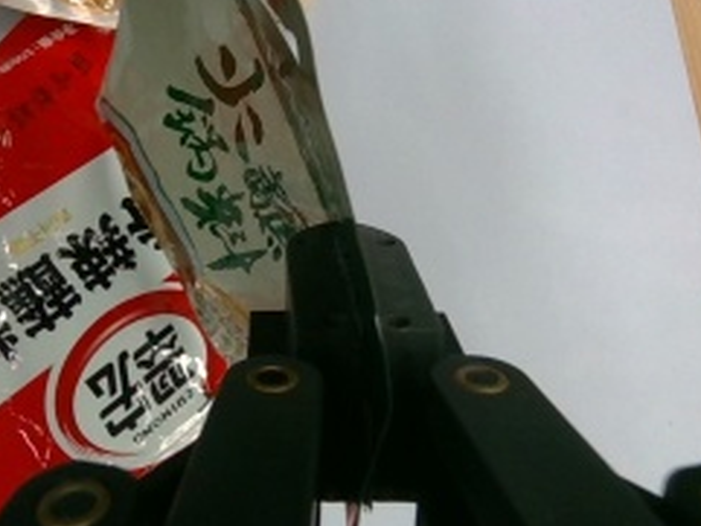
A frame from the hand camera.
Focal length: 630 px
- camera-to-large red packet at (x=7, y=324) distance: 0.233 meters
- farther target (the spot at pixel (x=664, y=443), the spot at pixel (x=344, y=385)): the spot at pixel (x=664, y=443)
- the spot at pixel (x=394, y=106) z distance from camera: 0.319 meters
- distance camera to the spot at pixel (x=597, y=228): 0.367 meters
